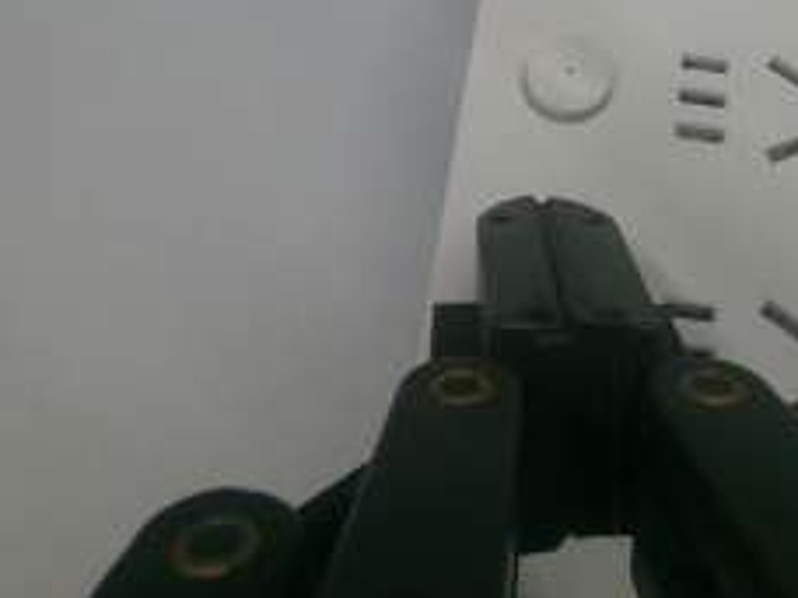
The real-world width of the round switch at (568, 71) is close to 1.4 centimetres.
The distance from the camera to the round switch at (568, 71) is 12.2 centimetres.
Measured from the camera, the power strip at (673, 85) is 12.2 centimetres away.
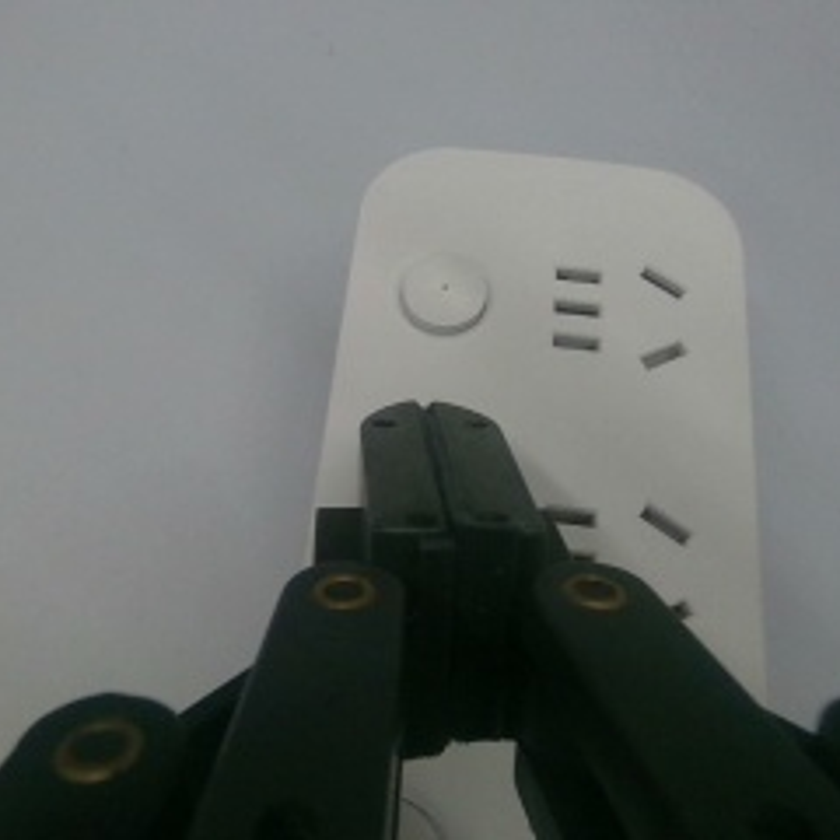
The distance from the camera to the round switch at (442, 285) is 12.5 centimetres.
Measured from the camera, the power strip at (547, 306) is 12.5 centimetres away.
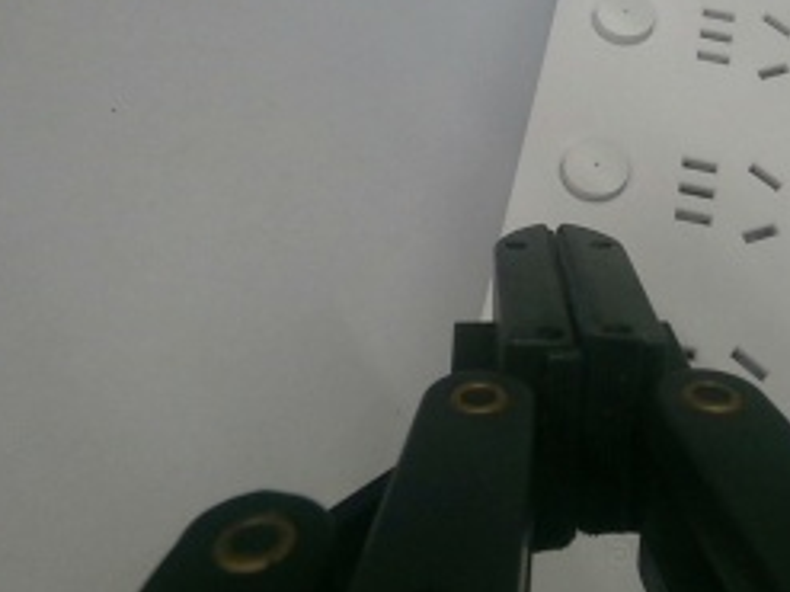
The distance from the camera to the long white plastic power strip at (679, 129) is 15.2 centimetres.
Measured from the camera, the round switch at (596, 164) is 14.7 centimetres away.
